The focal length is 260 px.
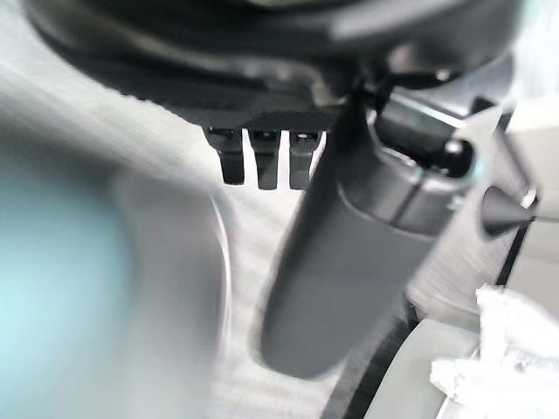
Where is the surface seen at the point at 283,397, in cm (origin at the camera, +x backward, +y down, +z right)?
(-77.1, 52.0, -2.7)

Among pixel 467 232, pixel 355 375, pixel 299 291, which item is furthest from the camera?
pixel 467 232

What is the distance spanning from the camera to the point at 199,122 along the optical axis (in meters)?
0.075

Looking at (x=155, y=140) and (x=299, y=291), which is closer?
(x=299, y=291)

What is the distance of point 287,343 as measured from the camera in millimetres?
78

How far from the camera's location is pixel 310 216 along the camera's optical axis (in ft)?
0.206

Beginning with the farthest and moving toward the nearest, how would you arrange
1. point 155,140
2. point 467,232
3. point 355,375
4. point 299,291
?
1. point 467,232
2. point 355,375
3. point 155,140
4. point 299,291

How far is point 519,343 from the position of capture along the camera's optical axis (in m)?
0.576

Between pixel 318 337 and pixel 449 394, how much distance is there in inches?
27.53

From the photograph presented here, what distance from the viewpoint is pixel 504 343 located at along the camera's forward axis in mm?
589

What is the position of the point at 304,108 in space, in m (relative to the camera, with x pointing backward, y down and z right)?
(-0.061, -0.025, 0.003)

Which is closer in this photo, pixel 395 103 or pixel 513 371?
pixel 395 103

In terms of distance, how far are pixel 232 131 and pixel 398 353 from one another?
807 mm

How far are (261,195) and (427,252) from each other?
24.78 inches

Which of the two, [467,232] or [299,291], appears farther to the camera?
[467,232]

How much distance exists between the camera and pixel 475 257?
3.931 feet

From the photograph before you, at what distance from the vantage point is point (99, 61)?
4.5 centimetres

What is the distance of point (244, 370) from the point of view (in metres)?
0.706

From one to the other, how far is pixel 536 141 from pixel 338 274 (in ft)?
4.536

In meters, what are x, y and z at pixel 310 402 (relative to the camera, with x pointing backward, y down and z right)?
(-0.818, 0.567, 0.055)

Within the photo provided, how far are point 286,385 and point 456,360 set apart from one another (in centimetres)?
45.4

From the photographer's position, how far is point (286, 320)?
7.5 centimetres
